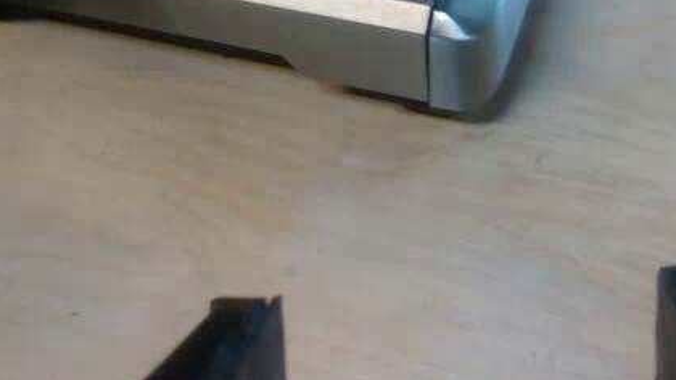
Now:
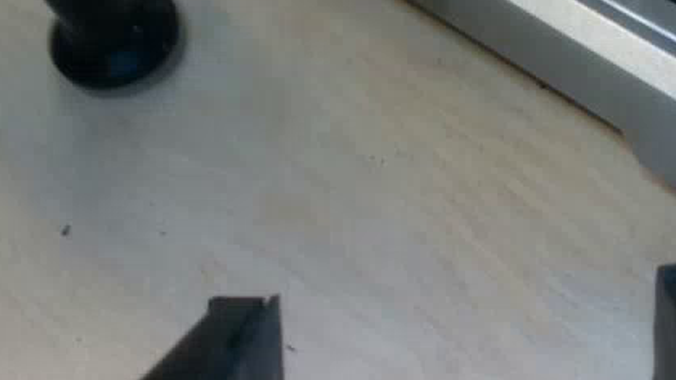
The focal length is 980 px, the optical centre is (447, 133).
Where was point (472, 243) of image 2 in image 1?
[201, 185]
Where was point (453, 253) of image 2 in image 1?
[187, 198]
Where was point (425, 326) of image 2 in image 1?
[179, 257]
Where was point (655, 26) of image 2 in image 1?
out of view
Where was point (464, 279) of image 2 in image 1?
[201, 213]
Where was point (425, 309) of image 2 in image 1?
[176, 246]
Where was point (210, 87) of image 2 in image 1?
out of view
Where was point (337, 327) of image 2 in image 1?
[108, 285]
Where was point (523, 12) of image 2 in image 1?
out of view
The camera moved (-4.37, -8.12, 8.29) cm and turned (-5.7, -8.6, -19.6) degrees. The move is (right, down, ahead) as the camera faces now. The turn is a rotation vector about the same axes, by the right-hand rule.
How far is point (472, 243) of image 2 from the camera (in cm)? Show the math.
Same point in image 1: (201, 185)
Lens distortion: small
Corrected for the turn = (201, 185) rotated by (5.7, 8.6, 19.6) degrees = (363, 30)
Disparity in y = 30 - 243 = -213 px
Pixels from centre = 30 - 133 = -103 px
Depth = (focal length × move down - pixels from centre × move ahead) / disparity = (980 × (-8.12) - (-103) × 8.29) / (-213) = (-7957.6 - (-853.87)) / (-213) = -7103.73 / (-213) = 33.4 cm
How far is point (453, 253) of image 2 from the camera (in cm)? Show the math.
Same point in image 1: (187, 198)
Lens distortion: small
Corrected for the turn = (187, 198) rotated by (5.7, 8.6, 19.6) degrees = (346, 38)
Disparity in y = 38 - 253 = -215 px
Pixels from centre = 38 - 133 = -95 px
Depth = (focal length × move down - pixels from centre × move ahead) / disparity = (980 × (-8.12) - (-95) × 8.29) / (-215) = (-7957.6 - (-787.55)) / (-215) = -7170.05 / (-215) = 33.3 cm
